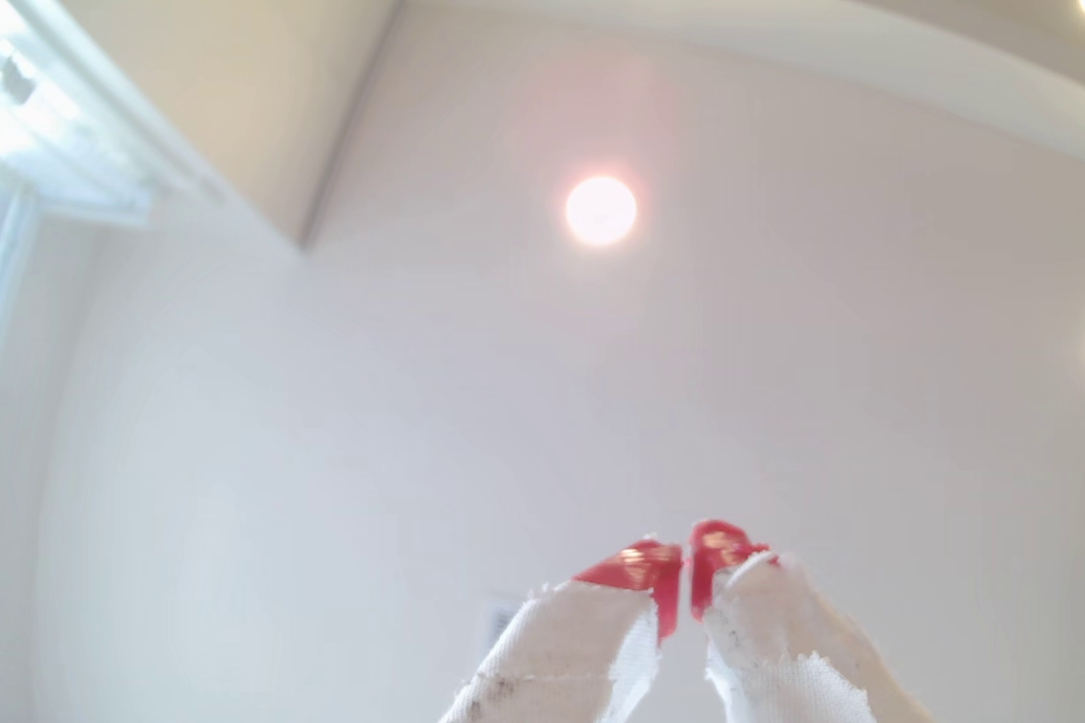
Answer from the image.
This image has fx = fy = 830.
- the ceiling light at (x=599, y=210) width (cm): 6.8
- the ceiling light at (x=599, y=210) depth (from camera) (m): 0.772
